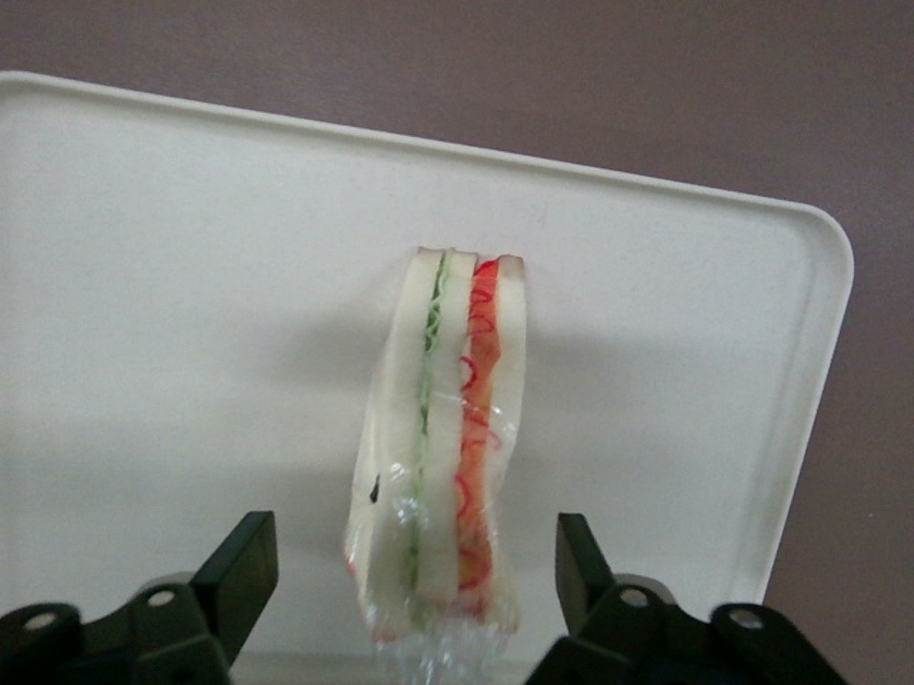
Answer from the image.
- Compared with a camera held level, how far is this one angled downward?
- 77 degrees
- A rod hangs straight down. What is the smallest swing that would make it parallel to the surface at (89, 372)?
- 90 degrees
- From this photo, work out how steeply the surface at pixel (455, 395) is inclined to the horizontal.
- 32 degrees
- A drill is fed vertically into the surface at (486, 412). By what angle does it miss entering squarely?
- 34 degrees
